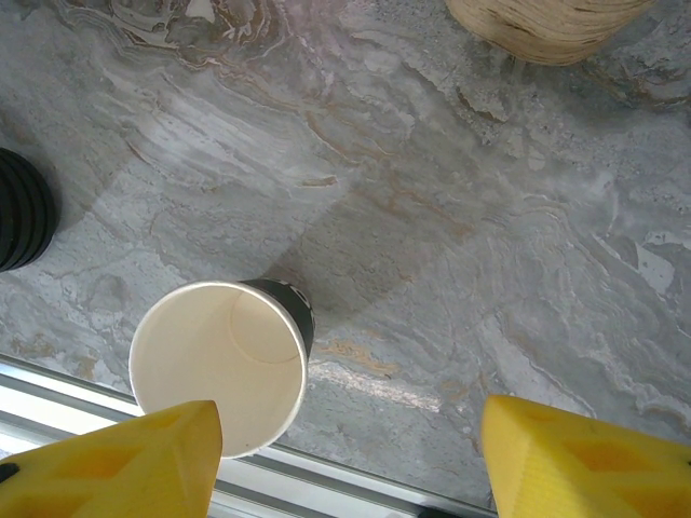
Input: What's the distance to the table at (454,194) from the camera position? Reply in plain English.
Output: The camera is separated from the table at (454,194) by 29.2 centimetres.
Input: What's the z-distance of the paper cup at (217,362) from the camera? Reply in plain English.
Output: Along the camera's viewing axis, the paper cup at (217,362) is 27.3 centimetres out.
Input: The paper cup at (217,362) and the table at (454,194): distance? Reply in plain English.
Output: The paper cup at (217,362) and the table at (454,194) are 19.4 centimetres apart.
Input: For the log: distance between the spot at (431,312) and the spot at (143,104)? Reply in plain English.
Output: The actual distance between the spot at (431,312) and the spot at (143,104) is close to 25.7 centimetres.
Input: Compute the norm of the vector from the spot at (42,349) to the spot at (225,165). Reply in plain English.
Output: The spot at (225,165) lies at a distance from the spot at (42,349) of about 20.6 centimetres.
Input: Compute the depth of the spot at (143,104) in camera coordinates. Reply in plain English.
Output: The picture puts the spot at (143,104) at a depth of 30.4 centimetres.
